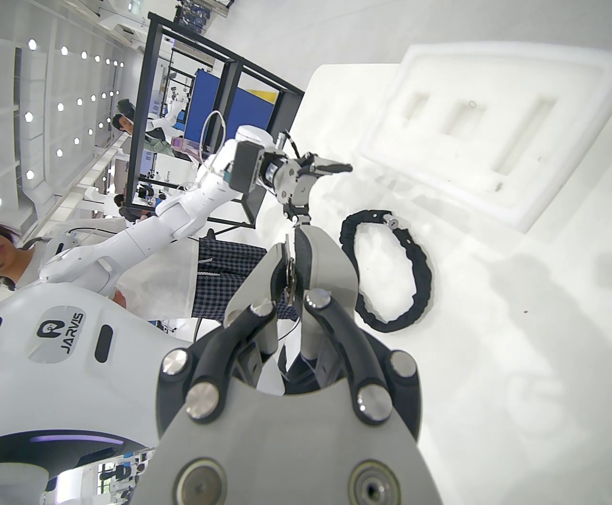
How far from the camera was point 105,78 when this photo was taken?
15.958 feet

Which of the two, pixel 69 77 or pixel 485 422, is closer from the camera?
pixel 485 422

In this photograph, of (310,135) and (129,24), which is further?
(129,24)

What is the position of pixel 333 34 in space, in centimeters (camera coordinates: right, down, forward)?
(27.4, -152.9, 159.2)

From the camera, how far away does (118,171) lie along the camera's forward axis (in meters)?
5.079

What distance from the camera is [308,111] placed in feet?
2.295

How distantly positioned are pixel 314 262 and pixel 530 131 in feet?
1.101

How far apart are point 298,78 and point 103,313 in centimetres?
215.8

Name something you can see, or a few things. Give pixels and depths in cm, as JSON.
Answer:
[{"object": "small metal key", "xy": [289, 278], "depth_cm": 11.7}]

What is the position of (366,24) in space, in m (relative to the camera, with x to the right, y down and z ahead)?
(0.446, -1.376, 1.341)

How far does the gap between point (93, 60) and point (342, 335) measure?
742.7cm

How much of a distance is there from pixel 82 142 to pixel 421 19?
6.675 meters

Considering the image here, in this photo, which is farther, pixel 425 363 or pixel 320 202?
pixel 320 202

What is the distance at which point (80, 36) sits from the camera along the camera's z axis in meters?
4.077

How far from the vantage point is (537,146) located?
235 millimetres

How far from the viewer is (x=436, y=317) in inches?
13.23

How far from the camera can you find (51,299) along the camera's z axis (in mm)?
350

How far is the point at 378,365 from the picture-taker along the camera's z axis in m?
0.066
